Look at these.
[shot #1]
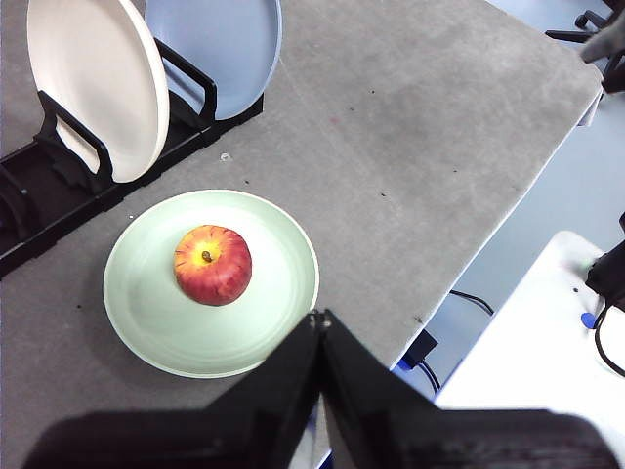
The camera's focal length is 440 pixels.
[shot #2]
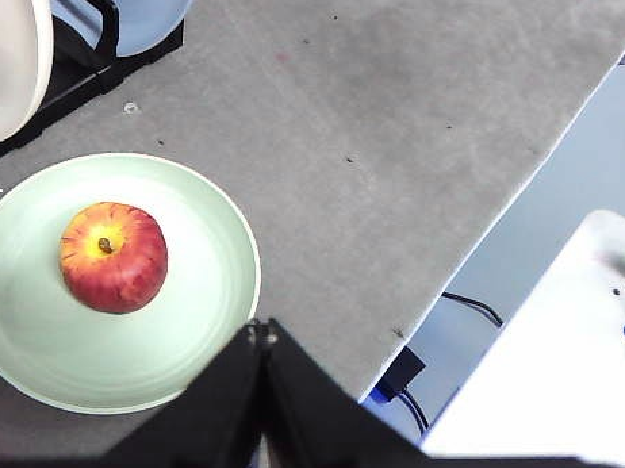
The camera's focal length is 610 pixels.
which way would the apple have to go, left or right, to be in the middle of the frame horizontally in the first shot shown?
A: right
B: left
A

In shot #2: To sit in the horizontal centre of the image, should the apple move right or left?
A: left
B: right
B

